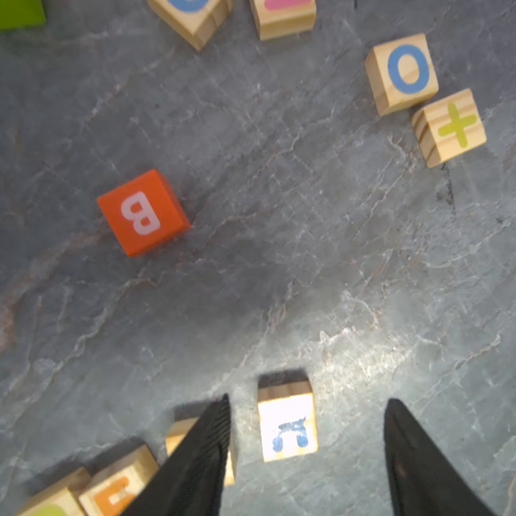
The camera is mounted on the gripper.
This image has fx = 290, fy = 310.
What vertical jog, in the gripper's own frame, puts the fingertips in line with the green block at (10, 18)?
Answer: Up 0.119 metres.
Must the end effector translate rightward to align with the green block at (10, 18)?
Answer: No.
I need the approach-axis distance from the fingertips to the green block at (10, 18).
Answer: 0.104 metres.
